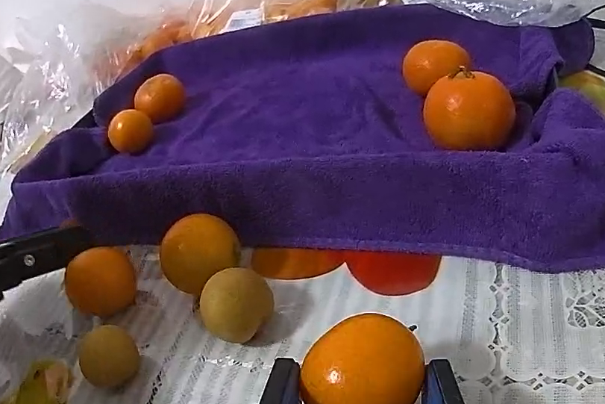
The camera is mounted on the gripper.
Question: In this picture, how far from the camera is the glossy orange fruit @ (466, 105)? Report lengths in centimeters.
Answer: 19 cm

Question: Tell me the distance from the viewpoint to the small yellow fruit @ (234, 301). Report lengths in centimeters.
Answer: 16 cm

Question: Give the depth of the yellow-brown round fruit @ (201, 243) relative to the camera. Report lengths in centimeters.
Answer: 17 cm

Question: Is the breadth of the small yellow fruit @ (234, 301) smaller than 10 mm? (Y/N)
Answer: N

